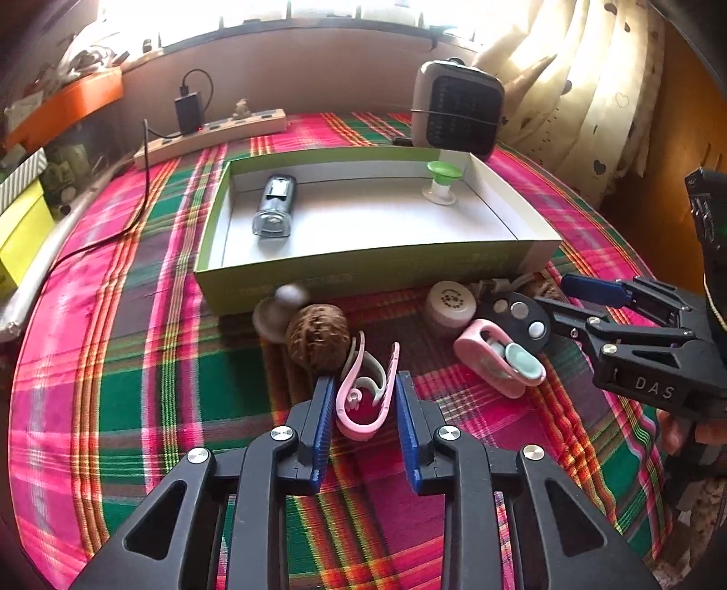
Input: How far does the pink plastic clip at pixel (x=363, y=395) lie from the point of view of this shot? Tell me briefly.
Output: Its depth is about 11.1 cm.
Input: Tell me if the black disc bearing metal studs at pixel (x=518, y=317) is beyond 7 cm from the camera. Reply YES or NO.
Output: YES
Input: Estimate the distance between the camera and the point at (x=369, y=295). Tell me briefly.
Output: 16.2 cm.
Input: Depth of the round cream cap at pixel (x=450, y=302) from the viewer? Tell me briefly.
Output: I'd estimate 14.2 cm.
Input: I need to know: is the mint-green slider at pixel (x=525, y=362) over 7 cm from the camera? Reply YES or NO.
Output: YES
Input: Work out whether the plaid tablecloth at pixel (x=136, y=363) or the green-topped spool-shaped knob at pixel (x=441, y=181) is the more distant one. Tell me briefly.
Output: The green-topped spool-shaped knob is further away.
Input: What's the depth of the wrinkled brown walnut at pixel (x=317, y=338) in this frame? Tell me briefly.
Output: Approximately 11.6 cm.
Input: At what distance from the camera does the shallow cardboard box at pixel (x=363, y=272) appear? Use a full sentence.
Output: The shallow cardboard box at pixel (x=363, y=272) sits about 14.5 cm away.
